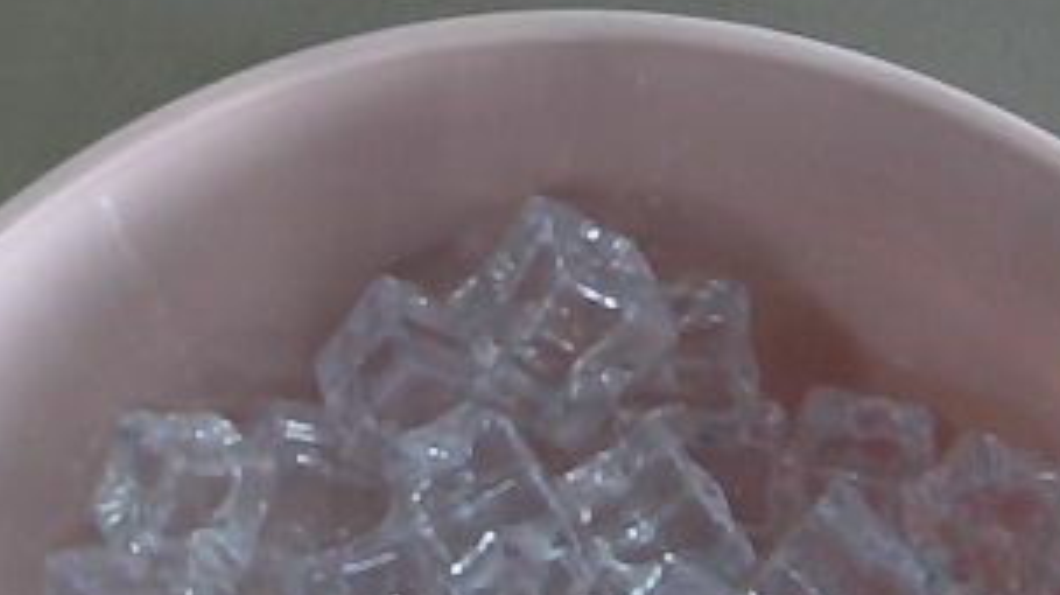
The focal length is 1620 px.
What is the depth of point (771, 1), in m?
0.289
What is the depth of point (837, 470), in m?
0.229
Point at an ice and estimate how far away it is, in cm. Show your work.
Pixel: (991, 505)
Opposite edges: (970, 587), (1024, 454)
Size in pixels = √((1024 − 970)² + (587 − 454)²) = 144 px
Actual size ≈ 2.0 cm
Distance = focal length × actual size ÷ size in pixels = 1620 × 2.0 ÷ 144 = 22.5 cm
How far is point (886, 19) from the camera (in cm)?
28.7
